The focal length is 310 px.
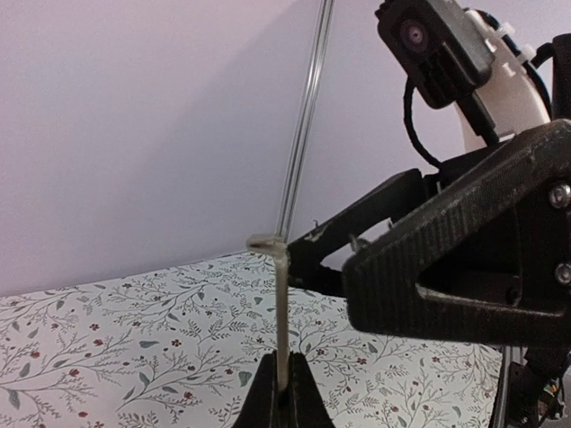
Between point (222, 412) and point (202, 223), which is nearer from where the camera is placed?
point (222, 412)

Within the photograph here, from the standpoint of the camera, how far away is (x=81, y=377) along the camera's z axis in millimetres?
312

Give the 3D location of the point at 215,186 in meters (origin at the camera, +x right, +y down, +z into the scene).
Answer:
(-0.170, -0.066, 0.730)

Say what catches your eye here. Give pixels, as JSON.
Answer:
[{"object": "thin tan battery cover", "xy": [282, 304]}]

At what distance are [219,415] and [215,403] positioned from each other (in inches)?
0.86

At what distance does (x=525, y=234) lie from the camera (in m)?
0.06

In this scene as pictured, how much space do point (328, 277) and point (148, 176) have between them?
0.56 m

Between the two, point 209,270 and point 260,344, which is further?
point 209,270

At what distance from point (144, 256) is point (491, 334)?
67.8 cm

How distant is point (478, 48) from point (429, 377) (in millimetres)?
539

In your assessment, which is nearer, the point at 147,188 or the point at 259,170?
the point at 147,188

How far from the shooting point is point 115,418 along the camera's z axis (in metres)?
0.28

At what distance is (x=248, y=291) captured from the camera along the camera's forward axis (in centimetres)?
64.9

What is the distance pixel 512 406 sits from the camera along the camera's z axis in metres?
0.36

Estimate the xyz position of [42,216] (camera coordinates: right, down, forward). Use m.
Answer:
(-0.435, 0.006, 0.432)

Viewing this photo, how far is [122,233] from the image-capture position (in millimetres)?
573

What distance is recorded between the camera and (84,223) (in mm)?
502

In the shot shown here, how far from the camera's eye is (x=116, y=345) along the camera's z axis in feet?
1.29
